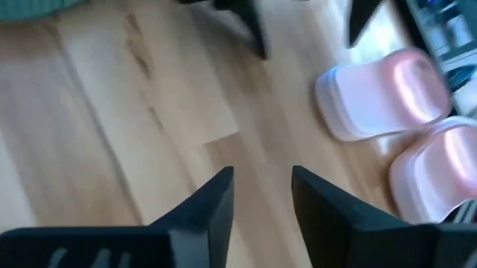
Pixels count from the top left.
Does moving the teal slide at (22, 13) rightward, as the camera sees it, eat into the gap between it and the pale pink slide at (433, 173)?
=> Yes
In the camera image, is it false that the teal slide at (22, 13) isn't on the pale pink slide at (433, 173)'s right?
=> No
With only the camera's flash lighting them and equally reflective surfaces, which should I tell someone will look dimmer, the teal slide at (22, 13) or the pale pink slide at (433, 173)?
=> The pale pink slide
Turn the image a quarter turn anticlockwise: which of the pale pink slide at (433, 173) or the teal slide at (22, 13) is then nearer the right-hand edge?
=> The pale pink slide
